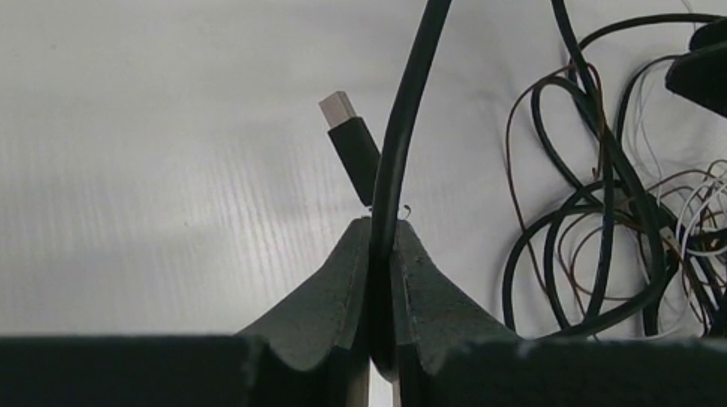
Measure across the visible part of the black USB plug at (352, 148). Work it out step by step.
Actual size ≈ 1.4 cm
Edges: (339, 155), (372, 139)
Size in pixels = √((372 − 339)² + (155 − 139)²) = 37 px
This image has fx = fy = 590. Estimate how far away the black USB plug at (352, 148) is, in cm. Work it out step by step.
Distance from the camera = focal length × actual size ÷ size in pixels = 590 × 1.4 ÷ 37 = 22.3 cm
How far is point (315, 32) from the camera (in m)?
0.323
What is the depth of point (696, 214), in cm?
39.4
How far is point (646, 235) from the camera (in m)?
0.384
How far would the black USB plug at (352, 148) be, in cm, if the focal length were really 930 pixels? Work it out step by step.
Distance from the camera = focal length × actual size ÷ size in pixels = 930 × 1.4 ÷ 37 = 35.2 cm
